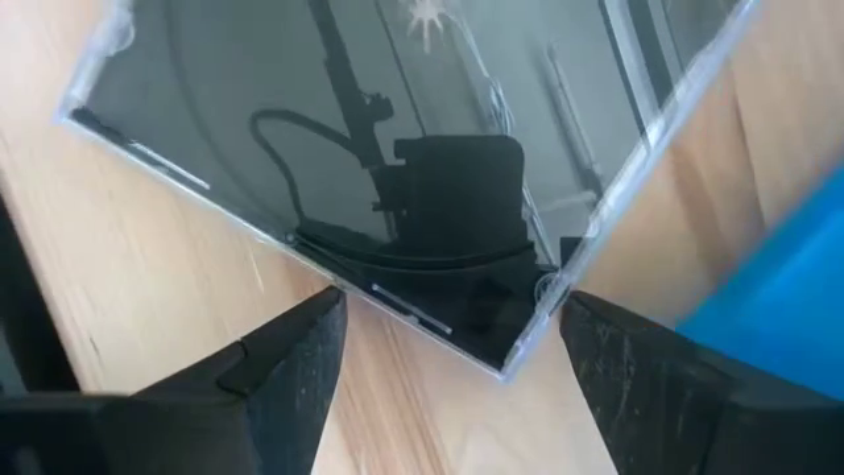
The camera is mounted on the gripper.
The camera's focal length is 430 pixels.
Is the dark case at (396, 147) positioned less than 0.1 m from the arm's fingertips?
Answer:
yes
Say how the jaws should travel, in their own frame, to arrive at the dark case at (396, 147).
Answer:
left: 0.017 m; up: 0.040 m; forward: 0.010 m
